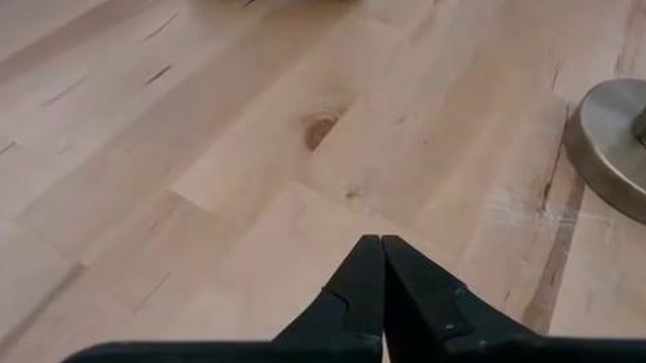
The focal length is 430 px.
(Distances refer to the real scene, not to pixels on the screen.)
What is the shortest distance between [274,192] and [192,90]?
82 mm

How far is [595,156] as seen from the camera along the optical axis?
0.701ft

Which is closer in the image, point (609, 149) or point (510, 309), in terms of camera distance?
point (510, 309)

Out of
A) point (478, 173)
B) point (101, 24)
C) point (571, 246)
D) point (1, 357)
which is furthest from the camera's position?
point (101, 24)

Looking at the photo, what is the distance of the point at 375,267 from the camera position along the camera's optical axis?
0.280ft

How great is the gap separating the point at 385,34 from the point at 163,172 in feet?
0.55

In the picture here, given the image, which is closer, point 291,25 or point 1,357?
point 1,357

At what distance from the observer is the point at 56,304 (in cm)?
16.7

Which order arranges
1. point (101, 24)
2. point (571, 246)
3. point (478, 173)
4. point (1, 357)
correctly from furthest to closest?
1. point (101, 24)
2. point (478, 173)
3. point (571, 246)
4. point (1, 357)

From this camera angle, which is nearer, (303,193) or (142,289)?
(142,289)

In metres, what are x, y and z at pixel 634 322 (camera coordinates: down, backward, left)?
(0.062, -0.177, -0.136)

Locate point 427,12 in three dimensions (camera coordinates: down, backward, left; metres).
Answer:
(-0.121, -0.304, -0.075)

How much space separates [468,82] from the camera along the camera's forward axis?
0.26 m

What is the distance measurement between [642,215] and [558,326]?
0.08 meters

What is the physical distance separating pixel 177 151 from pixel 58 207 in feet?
0.18

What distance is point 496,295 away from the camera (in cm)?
18.1

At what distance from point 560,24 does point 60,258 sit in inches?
13.61

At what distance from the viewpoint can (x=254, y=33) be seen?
274 mm

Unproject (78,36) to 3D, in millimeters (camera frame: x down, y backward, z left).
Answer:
(-86, -261, 145)

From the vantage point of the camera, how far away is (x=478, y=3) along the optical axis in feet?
1.04

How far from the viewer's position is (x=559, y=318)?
0.18 meters

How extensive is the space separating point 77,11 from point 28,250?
0.17 meters

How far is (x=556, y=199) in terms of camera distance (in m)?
0.21
